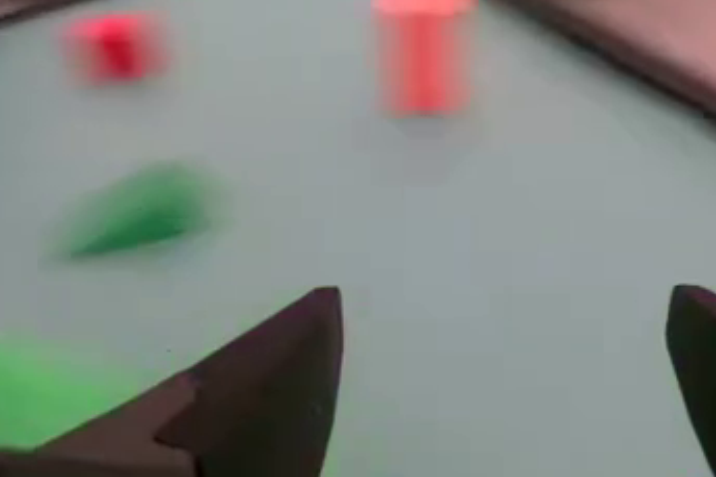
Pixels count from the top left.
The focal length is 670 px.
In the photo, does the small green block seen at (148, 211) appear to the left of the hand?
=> Yes
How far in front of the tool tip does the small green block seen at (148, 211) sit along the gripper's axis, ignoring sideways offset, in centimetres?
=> Close to 17.2 cm.
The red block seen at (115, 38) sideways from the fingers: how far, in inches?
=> Roughly 7.6 in to the left.
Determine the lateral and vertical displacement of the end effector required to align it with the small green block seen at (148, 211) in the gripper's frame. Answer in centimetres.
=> Move 13.6 cm to the left and 5.1 cm down.
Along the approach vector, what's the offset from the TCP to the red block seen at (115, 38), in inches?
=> 11.3 in forward.
